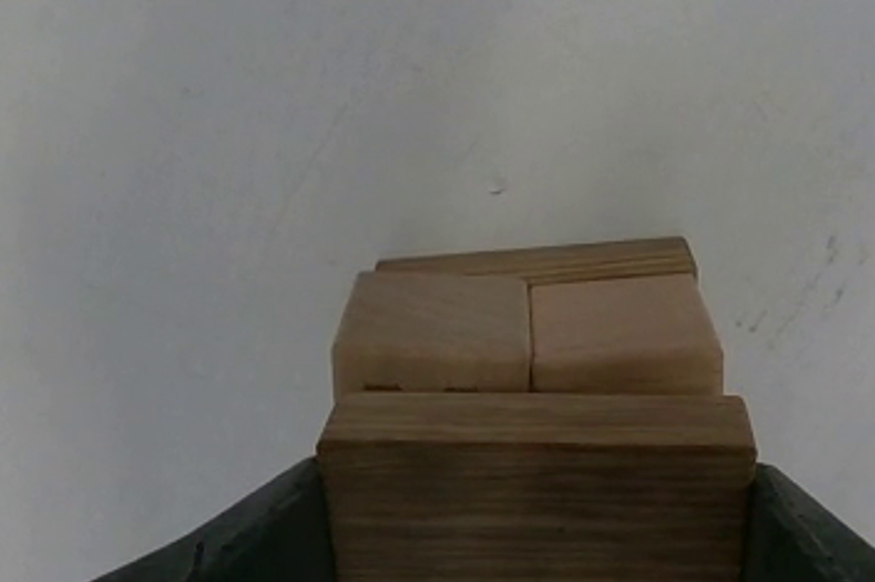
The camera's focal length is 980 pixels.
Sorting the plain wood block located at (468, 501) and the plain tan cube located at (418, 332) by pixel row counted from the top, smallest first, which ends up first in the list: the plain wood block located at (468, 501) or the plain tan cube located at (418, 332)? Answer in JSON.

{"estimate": "the plain tan cube"}

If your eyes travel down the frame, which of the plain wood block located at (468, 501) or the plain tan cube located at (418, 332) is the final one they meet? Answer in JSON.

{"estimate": "the plain wood block"}

